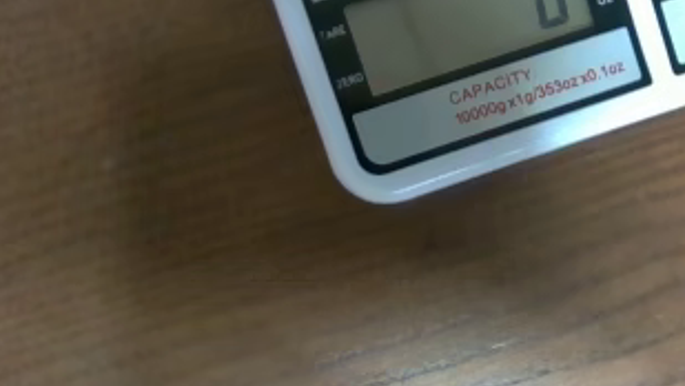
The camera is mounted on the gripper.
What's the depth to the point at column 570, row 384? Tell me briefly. Approximately 6.4 inches.
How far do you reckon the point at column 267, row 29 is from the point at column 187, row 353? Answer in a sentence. I get 3.0 inches.
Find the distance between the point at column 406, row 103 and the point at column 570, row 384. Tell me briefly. approx 3.0 inches
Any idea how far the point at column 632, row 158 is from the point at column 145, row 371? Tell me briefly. Roughly 4.9 inches.
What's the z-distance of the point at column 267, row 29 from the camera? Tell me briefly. Roughly 6.9 inches.
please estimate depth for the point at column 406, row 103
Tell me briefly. Around 6.1 inches.
